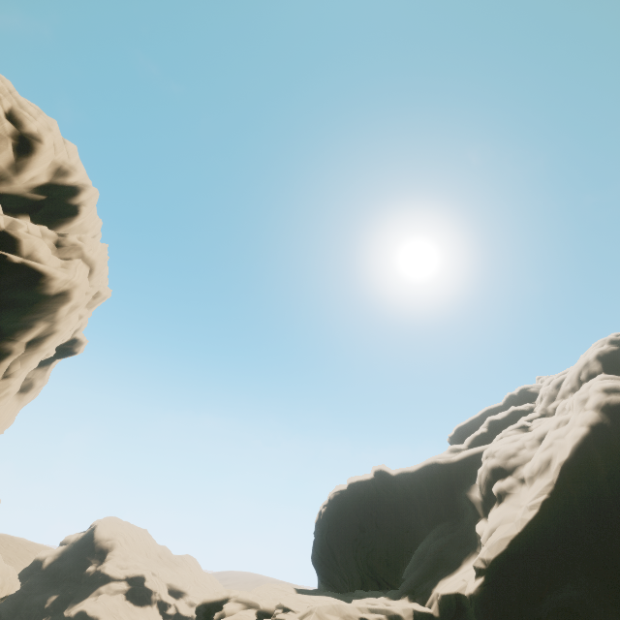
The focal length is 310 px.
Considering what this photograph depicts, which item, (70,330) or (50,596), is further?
(50,596)

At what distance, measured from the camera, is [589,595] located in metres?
15.5

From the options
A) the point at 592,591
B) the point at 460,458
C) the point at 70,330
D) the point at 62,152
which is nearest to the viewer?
the point at 592,591

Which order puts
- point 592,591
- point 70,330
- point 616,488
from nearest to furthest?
point 592,591 → point 616,488 → point 70,330

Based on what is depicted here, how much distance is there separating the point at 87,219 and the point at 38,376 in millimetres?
24021

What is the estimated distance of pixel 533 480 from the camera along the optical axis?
2253 cm

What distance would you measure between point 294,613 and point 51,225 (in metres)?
34.7

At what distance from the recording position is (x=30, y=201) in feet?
80.0

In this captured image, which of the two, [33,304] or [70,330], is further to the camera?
[70,330]

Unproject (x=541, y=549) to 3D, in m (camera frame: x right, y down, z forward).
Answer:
(13.49, 13.99, 18.09)

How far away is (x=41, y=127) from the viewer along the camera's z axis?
23141 mm

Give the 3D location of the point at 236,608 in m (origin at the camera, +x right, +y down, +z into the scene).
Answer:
(-5.77, 23.59, 24.47)

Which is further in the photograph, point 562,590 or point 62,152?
point 62,152

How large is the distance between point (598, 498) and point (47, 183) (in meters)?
44.6

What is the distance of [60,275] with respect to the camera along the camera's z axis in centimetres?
2269

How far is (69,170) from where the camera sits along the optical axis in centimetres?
2556

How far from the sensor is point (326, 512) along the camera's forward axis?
4106cm

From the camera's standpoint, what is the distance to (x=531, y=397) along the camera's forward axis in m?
43.4

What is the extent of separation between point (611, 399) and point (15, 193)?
153ft

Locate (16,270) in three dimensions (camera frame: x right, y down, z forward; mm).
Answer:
(-19482, -2608, 20609)

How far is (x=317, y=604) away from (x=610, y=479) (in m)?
20.0

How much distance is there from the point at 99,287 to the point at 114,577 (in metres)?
71.2

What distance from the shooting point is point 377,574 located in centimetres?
3334
